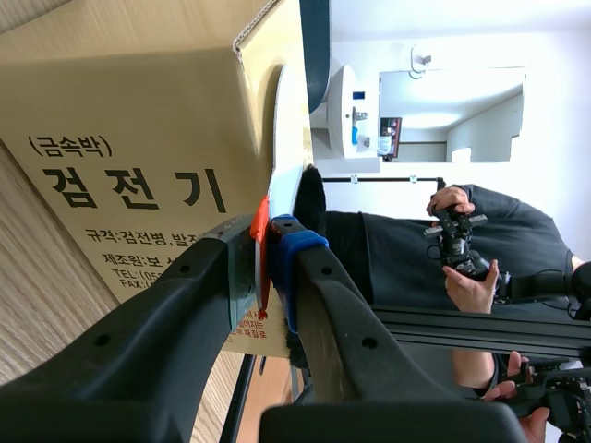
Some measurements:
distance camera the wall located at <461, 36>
Around 2.18m.
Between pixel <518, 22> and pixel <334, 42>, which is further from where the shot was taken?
Pixel <334, 42>.
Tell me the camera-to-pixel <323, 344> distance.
Around 0.07m.
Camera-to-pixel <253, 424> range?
Around 0.46m.
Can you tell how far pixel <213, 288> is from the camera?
Around 0.09m.
